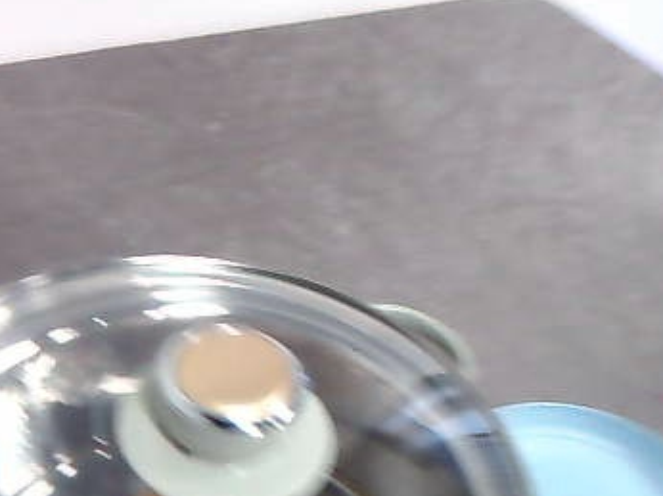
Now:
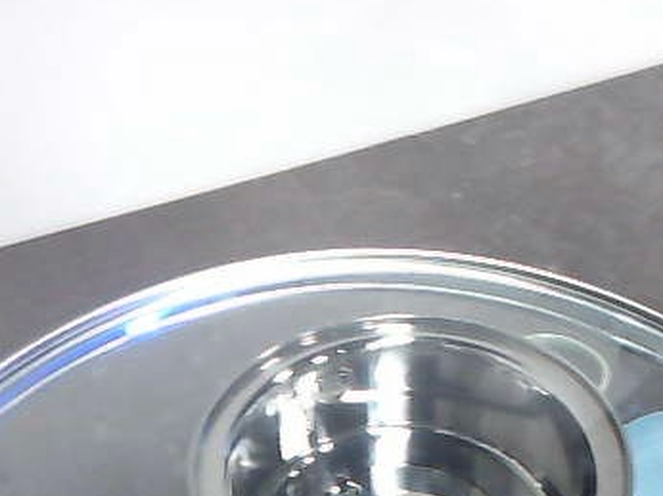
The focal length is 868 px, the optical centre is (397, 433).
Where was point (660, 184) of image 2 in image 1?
[448, 139]
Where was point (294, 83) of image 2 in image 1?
out of view
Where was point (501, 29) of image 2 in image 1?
out of view
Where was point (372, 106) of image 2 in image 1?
out of view
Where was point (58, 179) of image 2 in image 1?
out of view
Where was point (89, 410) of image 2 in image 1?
out of view
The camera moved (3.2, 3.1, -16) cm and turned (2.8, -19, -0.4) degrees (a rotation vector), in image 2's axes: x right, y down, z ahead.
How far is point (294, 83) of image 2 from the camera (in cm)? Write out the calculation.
Same point in image 1: out of view, so can't triangulate
Depth by eye ~ 88.0 cm
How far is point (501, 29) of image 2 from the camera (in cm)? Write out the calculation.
Same point in image 1: out of view, so can't triangulate
Depth by eye ~ 95.6 cm
